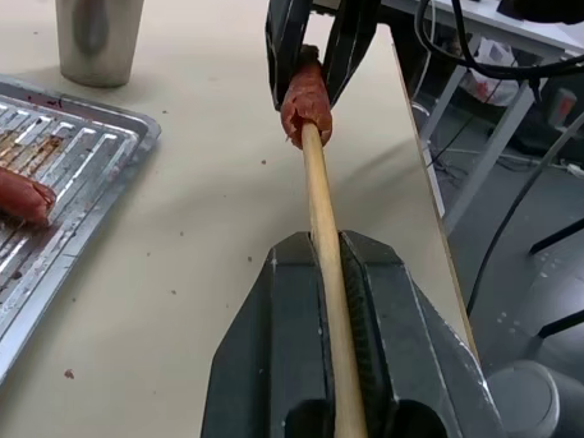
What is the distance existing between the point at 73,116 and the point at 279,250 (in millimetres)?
259

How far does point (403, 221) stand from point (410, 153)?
97 millimetres

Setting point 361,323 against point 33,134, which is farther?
point 33,134

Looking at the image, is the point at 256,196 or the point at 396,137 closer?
the point at 256,196

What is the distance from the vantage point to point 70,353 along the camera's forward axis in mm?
176

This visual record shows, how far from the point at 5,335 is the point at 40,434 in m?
0.037

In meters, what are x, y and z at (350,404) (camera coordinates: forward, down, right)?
(0.067, 0.025, 0.008)

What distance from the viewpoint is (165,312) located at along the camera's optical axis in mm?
202

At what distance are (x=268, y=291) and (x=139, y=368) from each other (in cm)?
12.4

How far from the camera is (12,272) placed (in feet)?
0.638

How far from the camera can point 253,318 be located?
0.236 feet

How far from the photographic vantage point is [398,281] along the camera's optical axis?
0.075 m

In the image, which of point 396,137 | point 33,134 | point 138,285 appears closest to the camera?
point 138,285

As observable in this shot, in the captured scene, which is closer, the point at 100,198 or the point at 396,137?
the point at 100,198

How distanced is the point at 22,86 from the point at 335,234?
0.899 feet

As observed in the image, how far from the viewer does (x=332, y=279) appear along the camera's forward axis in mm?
86

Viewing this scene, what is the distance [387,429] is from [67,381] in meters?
0.140

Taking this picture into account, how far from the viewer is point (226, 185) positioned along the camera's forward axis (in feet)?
0.939

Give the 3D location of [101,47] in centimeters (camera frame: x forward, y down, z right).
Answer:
(33.4, -11.4, -12.7)

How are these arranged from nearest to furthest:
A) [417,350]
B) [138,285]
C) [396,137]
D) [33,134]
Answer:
[417,350]
[138,285]
[33,134]
[396,137]

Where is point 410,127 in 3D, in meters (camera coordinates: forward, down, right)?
(0.434, -0.078, 0.101)

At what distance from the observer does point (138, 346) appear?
18.6 centimetres

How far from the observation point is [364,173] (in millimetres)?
346
